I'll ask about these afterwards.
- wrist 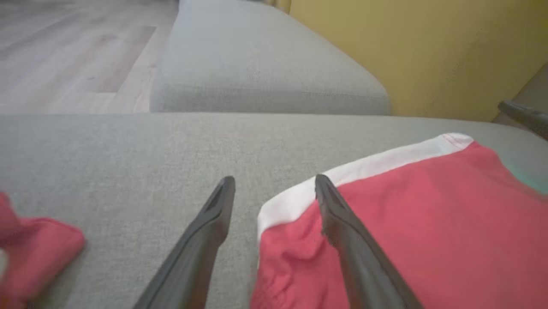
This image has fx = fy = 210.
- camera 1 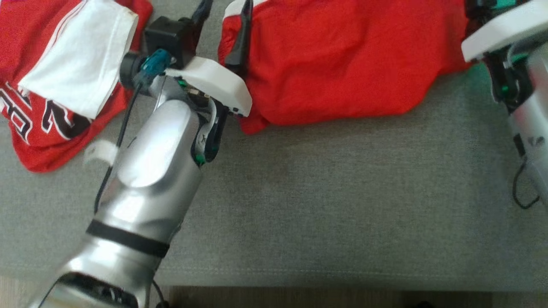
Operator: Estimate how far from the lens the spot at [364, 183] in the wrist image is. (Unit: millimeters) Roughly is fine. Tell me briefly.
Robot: 162 mm.
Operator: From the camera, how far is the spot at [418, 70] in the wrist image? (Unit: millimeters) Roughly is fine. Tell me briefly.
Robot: I'd say 496 mm.
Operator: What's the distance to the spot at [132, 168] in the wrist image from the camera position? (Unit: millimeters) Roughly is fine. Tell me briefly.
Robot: Its depth is about 161 mm.
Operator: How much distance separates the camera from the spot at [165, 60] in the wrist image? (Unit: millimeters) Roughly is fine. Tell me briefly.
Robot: That's 424 mm.
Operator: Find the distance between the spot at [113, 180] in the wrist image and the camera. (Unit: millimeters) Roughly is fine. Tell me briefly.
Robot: Around 149 mm.
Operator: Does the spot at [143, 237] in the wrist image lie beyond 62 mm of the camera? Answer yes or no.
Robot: Yes
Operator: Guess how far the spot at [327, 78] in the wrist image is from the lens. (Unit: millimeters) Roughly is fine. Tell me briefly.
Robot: Looks like 465 mm.
